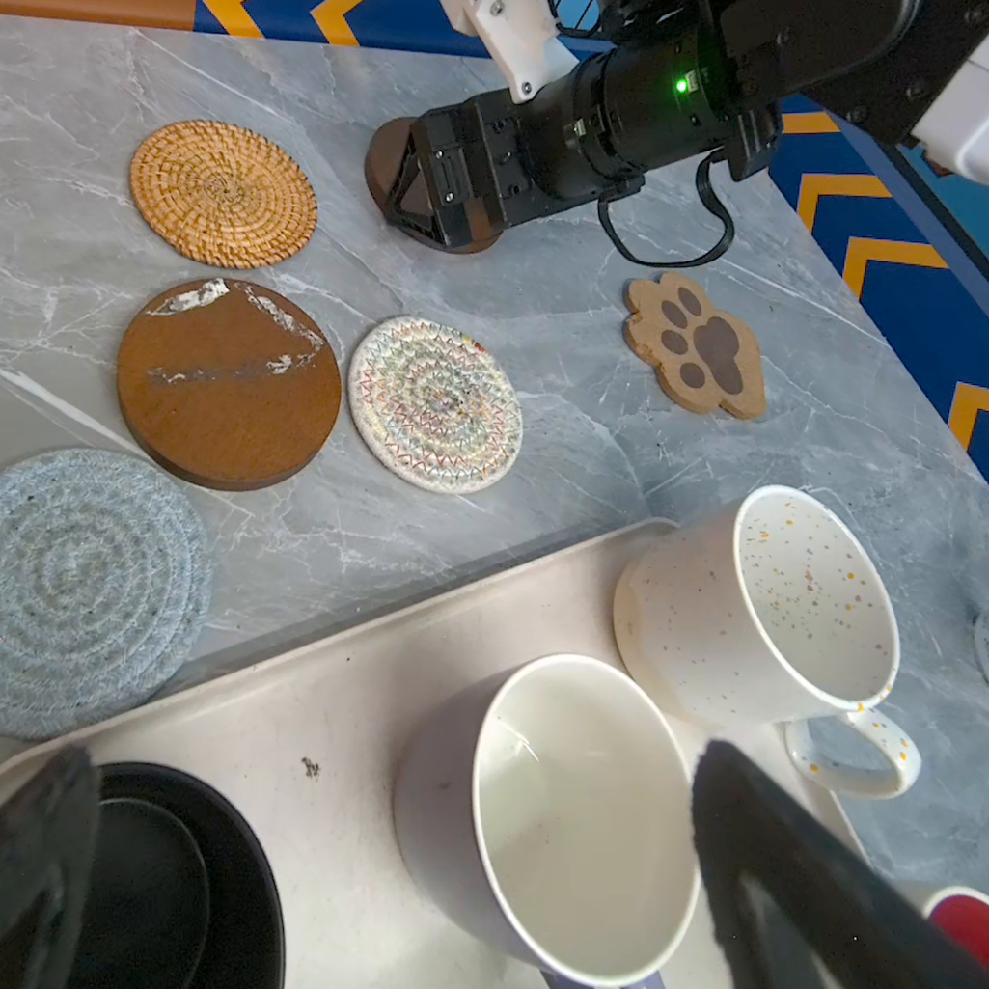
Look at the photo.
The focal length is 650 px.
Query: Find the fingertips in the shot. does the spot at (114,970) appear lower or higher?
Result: Lower
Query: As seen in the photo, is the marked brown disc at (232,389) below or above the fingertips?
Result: Above
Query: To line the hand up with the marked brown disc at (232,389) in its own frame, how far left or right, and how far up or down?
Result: Left 7.8cm, down 4.6cm
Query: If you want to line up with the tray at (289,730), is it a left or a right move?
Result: Left
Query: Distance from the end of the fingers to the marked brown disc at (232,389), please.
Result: 24.7cm
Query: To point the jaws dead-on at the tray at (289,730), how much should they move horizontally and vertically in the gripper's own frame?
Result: Left 4.3cm, down 14.3cm
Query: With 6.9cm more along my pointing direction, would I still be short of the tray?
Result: Yes
